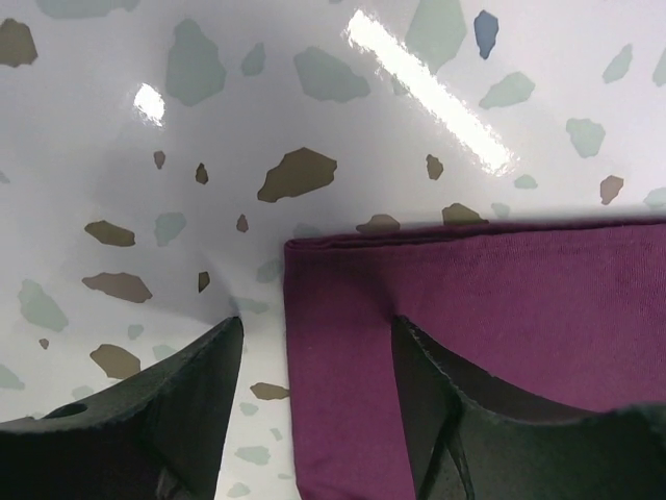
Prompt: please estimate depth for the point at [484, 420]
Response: Estimated at 6.1 cm.

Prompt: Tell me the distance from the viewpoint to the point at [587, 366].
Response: Roughly 19.0 cm from the viewpoint.

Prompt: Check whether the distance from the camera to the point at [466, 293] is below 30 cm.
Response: yes

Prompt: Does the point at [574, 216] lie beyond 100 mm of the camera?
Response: yes

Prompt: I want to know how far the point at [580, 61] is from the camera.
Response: Close to 11.2 cm.

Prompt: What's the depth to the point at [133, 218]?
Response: The depth is 12.1 cm.

